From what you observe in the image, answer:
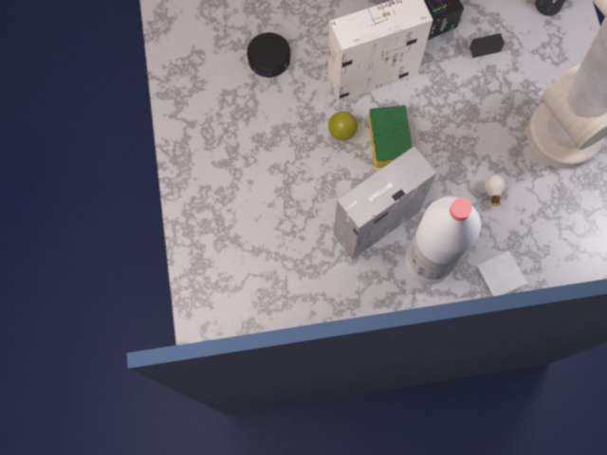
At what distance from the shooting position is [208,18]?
1.533 m

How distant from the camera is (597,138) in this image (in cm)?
132.8

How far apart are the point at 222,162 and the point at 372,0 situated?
0.460 meters

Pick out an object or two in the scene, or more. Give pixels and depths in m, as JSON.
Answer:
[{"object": "sponge", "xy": [389, 134], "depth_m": 1.412}, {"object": "block", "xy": [487, 45], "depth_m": 1.471}]

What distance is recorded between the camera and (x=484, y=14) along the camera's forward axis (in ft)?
5.015

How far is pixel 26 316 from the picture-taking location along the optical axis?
2.225m

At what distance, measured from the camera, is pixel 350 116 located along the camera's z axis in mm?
1411

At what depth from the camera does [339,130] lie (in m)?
1.406

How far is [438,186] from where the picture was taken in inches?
56.05

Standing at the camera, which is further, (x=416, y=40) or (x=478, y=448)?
(x=478, y=448)

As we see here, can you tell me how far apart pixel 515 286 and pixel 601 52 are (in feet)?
1.500

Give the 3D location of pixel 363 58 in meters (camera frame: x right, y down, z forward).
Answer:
(0.107, -0.300, 1.342)

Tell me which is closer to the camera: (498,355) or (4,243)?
(498,355)

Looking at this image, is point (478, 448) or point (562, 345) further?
point (478, 448)

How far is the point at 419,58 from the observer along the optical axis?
142.3 cm

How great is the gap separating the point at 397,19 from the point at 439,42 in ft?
0.780

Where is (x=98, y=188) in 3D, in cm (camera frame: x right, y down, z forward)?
(-63.5, -12.2, 233.8)

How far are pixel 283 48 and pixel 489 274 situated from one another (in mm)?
583
